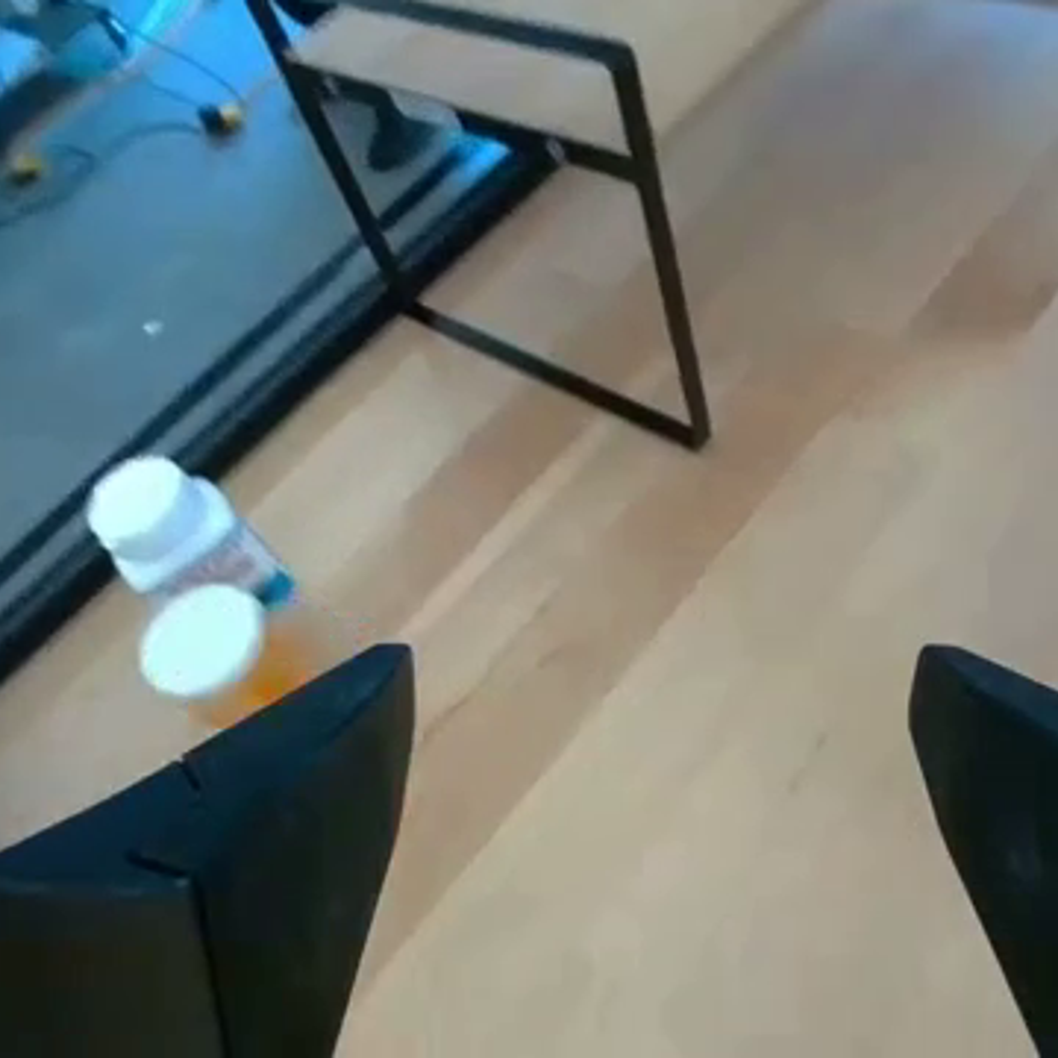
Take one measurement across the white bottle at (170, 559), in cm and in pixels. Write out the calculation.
Physical size ~ 4.7 cm
Opposite edges: (136, 589), (230, 509)
Size in the image = sqrt((230 - 136)**2 + (589 - 509)**2) = 123 px
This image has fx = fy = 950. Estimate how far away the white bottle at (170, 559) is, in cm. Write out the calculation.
Distance from the camera = focal length * physical size / size in the image = 950 * 4.7 / 123 = 36.3 cm
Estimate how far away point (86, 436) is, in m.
1.908
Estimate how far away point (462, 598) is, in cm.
40.7
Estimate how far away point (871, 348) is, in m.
0.430
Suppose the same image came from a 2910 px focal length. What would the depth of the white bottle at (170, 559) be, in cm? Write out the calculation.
Distance from the camera = focal length * physical size / size in the image = 2910 * 4.7 / 123 = 111.2 cm
